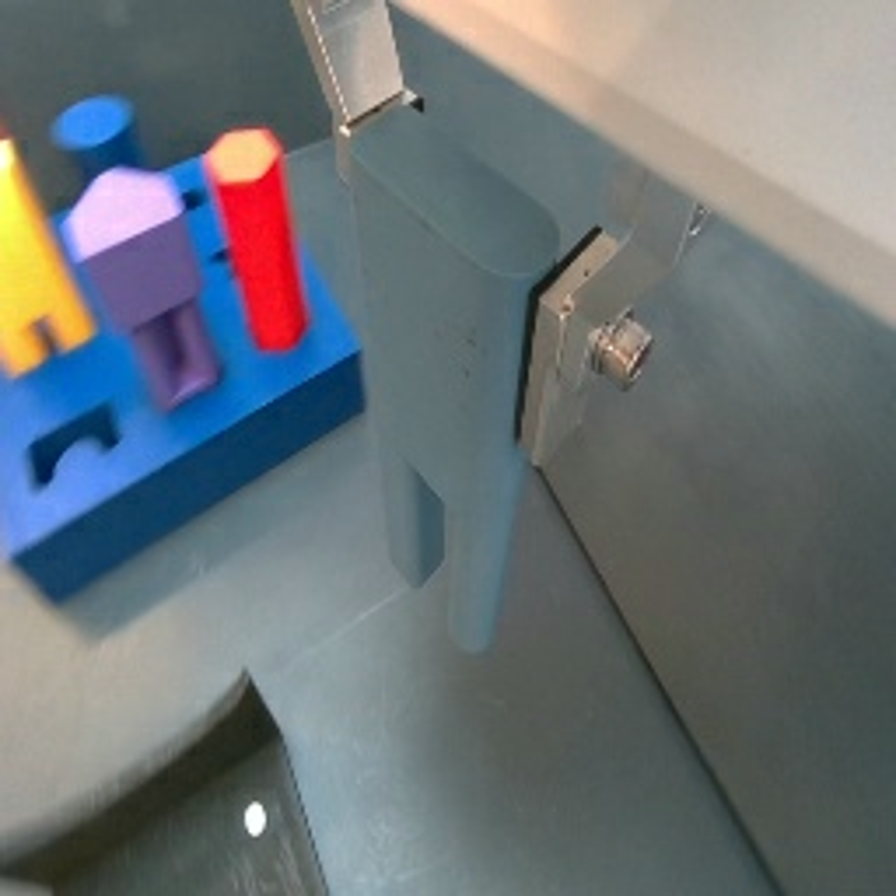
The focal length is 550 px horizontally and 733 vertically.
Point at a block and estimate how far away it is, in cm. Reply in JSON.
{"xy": [243, 169], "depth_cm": 30.0}
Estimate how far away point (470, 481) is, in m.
0.154
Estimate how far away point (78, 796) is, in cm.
29.6
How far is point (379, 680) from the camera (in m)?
0.328
